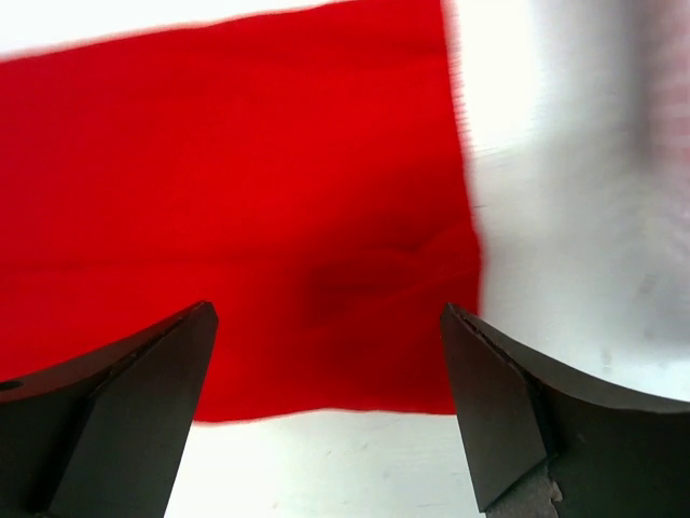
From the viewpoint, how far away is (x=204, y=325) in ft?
0.450

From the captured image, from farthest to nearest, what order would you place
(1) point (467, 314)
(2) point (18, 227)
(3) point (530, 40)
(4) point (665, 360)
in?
(2) point (18, 227) > (4) point (665, 360) > (3) point (530, 40) > (1) point (467, 314)

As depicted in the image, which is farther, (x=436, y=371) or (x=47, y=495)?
(x=436, y=371)

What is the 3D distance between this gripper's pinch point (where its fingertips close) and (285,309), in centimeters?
9.0

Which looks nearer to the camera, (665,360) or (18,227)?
(665,360)

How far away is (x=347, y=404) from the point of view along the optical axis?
0.806ft

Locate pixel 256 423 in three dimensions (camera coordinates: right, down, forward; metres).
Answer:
(-0.054, 0.096, 0.256)

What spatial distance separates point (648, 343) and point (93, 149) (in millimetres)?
312

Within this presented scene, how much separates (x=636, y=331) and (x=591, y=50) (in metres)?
0.141

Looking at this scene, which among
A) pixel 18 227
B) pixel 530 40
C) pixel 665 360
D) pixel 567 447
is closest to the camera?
pixel 567 447

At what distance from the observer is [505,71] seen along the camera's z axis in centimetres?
19.5

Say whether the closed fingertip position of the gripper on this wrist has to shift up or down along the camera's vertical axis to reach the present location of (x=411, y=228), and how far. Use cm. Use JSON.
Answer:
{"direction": "up", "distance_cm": 3.6}

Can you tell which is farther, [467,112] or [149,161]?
[149,161]

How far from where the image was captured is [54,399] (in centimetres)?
6.7

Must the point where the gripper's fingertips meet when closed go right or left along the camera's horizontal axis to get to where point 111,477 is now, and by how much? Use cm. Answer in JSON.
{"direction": "left", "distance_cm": 4.1}

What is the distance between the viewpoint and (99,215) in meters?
0.233

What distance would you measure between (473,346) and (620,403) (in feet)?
0.161

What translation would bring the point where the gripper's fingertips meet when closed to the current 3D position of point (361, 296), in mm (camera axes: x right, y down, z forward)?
(15, 0, 79)

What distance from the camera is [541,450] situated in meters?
0.075

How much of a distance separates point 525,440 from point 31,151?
0.272 metres

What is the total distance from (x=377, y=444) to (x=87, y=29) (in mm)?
273

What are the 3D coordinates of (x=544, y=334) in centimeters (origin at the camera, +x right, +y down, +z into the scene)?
(10.6, 3.6, 22.3)

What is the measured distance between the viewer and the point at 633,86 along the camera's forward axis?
0.625 feet

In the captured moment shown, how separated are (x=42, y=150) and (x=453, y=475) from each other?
0.298 meters

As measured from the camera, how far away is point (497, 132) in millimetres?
202

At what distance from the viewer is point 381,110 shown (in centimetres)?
20.5

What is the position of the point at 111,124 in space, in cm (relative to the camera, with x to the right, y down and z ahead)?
(-12.3, -7.4, 22.0)
